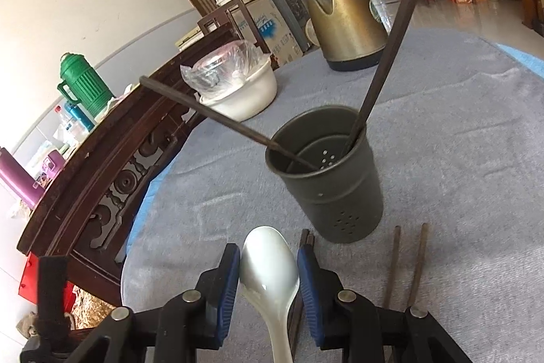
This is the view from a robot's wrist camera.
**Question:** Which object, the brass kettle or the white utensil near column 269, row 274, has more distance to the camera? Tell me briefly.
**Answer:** Looks like the brass kettle.

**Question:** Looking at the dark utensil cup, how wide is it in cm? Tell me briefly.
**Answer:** 6.8 centimetres

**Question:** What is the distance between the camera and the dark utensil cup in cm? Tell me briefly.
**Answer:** 16.8 centimetres from the camera.

